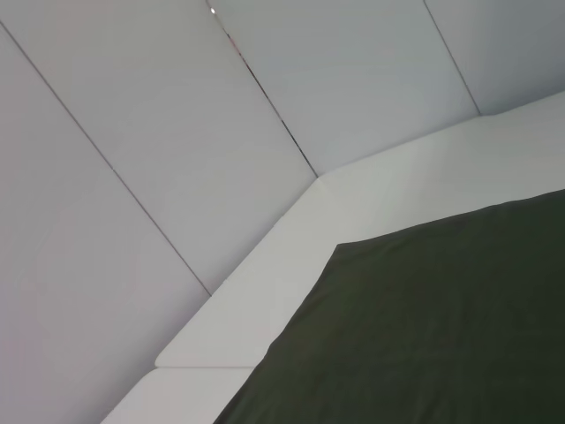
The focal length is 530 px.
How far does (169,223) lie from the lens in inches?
39.02

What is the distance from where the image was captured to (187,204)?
1.020m

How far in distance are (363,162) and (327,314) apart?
533 mm

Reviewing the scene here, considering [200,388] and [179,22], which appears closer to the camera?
[200,388]

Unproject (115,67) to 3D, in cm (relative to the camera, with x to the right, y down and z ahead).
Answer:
(-30.7, -26.2, 96.1)

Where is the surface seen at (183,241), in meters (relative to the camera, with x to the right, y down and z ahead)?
(-0.196, 0.051, 1.003)

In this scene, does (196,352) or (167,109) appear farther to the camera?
(167,109)

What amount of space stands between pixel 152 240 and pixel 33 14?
0.419 m

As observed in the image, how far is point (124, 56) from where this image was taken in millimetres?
973

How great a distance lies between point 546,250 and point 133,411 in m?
0.582

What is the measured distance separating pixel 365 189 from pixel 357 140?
0.177 meters

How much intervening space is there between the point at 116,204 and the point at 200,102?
27.3 cm

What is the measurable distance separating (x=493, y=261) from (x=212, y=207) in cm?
61.4

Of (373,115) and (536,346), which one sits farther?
(373,115)

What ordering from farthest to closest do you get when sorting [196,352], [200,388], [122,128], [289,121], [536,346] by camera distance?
1. [289,121]
2. [122,128]
3. [196,352]
4. [200,388]
5. [536,346]

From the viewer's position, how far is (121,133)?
955mm

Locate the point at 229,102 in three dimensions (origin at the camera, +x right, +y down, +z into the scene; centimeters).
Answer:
(-12.0, -22.9, 110.2)

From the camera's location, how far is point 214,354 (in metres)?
0.768

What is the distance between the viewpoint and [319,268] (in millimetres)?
809

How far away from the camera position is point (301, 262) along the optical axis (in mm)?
872

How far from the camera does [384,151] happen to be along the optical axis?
1112mm

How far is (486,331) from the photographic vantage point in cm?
47.8

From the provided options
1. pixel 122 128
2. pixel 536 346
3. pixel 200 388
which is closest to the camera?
pixel 536 346
